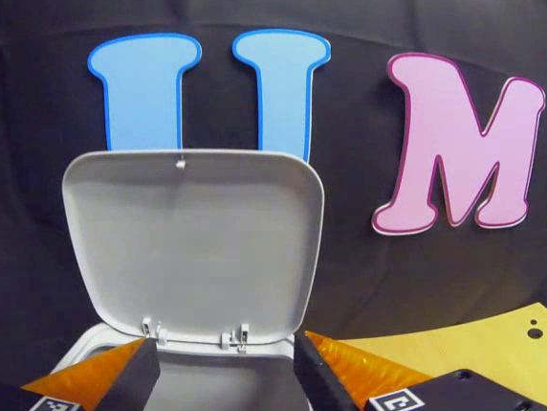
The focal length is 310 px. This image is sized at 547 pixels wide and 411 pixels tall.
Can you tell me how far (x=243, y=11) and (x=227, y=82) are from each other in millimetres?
119

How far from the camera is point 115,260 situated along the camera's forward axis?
217mm

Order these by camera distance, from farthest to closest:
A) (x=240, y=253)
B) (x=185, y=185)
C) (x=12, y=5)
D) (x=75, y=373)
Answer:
1. (x=12, y=5)
2. (x=240, y=253)
3. (x=185, y=185)
4. (x=75, y=373)

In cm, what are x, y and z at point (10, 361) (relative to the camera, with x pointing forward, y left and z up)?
(43.2, 59.5, -45.4)

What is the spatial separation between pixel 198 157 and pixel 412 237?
0.408 meters

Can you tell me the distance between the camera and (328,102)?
38.6cm

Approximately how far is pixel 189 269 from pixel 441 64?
1.480 feet

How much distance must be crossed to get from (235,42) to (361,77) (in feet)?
0.582

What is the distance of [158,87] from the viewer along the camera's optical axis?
0.358 m

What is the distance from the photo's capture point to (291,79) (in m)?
0.370

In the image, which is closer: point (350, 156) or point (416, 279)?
point (350, 156)

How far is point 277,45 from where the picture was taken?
0.352 meters

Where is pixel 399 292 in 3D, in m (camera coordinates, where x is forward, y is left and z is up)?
(0.535, -0.246, -0.190)

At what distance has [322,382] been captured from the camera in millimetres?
100

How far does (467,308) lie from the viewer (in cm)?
57.8

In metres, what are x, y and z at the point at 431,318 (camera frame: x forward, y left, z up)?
(0.585, -0.366, -0.290)

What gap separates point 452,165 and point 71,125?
584 millimetres

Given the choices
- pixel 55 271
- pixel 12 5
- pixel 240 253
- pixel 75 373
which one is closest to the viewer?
pixel 75 373

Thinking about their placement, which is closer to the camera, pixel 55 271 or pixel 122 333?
pixel 122 333

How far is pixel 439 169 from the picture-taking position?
0.418 meters

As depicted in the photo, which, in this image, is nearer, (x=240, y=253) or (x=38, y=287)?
(x=240, y=253)

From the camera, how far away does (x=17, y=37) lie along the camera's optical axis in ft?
0.932

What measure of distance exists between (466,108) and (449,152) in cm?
8.4
